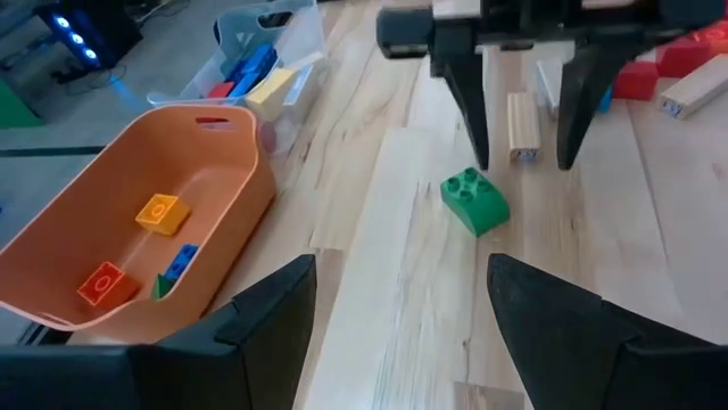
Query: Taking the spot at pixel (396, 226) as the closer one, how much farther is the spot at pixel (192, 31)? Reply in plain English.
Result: Around 257 centimetres deeper.
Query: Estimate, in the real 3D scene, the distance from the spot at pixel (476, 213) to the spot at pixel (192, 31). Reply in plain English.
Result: I get 330 centimetres.
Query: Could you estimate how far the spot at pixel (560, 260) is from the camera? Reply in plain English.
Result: Maybe 25 centimetres.
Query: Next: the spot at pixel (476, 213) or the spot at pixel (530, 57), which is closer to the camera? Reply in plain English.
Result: The spot at pixel (476, 213) is closest.
